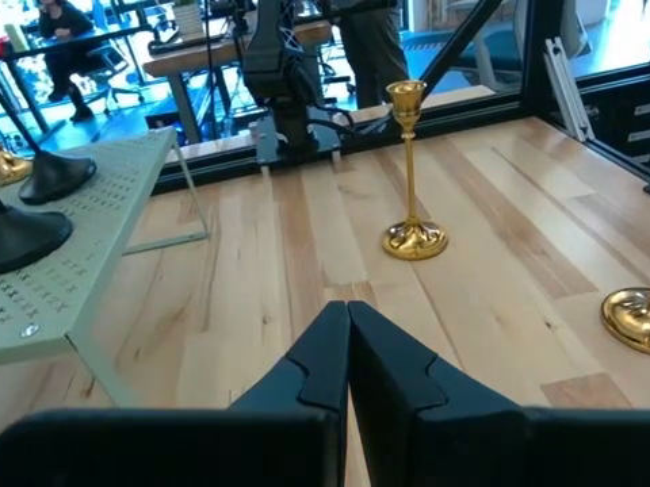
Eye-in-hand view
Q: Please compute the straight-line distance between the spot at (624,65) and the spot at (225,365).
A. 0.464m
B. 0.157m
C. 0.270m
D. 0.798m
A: D
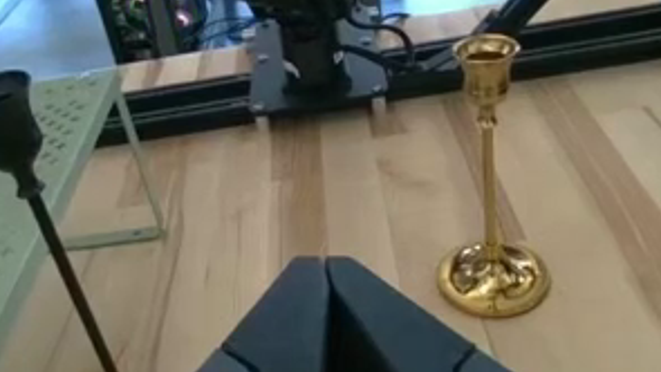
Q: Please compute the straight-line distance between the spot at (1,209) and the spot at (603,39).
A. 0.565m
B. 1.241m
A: A
